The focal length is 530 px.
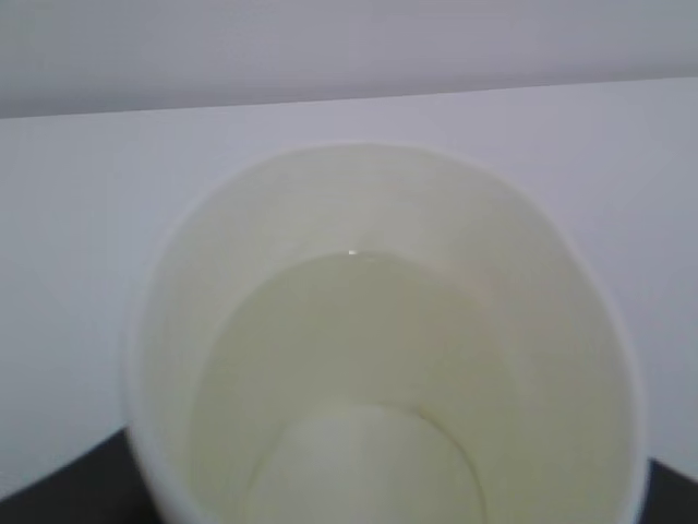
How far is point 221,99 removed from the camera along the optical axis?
0.390 meters

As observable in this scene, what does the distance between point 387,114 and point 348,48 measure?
0.064 meters

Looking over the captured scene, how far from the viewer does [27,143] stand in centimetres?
31.1

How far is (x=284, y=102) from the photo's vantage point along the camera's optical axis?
403 millimetres

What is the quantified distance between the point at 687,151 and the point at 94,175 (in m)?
0.356

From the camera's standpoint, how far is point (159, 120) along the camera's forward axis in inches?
13.47

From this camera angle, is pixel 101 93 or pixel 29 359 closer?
pixel 29 359

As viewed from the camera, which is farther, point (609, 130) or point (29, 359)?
point (609, 130)

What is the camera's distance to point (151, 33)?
351 millimetres

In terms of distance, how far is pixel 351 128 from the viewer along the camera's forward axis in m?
0.343

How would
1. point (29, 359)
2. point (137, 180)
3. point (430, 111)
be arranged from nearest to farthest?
point (29, 359), point (137, 180), point (430, 111)

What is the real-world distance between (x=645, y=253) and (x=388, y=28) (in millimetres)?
232

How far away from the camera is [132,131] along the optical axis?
329mm

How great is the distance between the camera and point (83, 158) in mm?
301

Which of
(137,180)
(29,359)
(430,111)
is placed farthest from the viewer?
(430,111)

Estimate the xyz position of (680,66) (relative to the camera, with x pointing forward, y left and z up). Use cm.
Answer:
(46.3, -28.3, 15.2)

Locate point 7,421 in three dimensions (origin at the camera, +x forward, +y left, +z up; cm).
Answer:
(17.4, 11.0, -5.7)

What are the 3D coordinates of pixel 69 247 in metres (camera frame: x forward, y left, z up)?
(0.241, 0.125, -0.001)

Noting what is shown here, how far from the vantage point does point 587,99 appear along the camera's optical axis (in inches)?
15.66

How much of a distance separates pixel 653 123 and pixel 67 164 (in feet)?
1.227

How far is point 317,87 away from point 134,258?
0.216 metres

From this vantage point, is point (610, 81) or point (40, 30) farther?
point (610, 81)

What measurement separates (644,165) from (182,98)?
0.306 m
